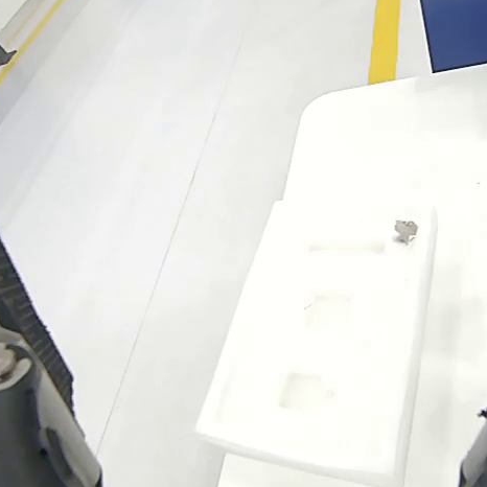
**What does the white foam tray seen at (334, 341) measure across in mm?**
204

**depth from camera for the small key seen at (406, 230)
Report lengths in mm.**
550

**Give an estimate of the distance between the small key seen at (406, 230) and the white foam tray seen at (334, 341). Report lengths in mm.**
145

